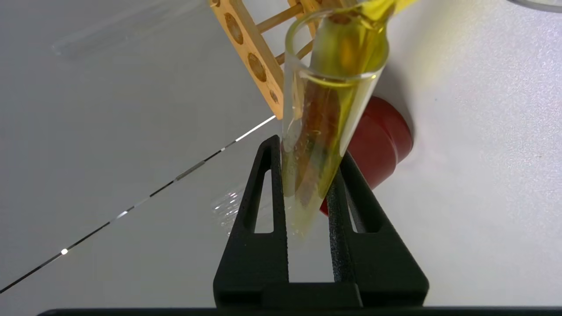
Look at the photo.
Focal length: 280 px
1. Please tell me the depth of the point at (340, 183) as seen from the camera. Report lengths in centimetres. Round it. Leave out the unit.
10
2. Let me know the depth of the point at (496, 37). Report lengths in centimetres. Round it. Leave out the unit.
14
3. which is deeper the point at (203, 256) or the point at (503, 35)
point at (203, 256)
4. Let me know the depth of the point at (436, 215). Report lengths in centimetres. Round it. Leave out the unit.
27
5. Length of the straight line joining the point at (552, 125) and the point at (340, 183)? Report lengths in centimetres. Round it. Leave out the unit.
13
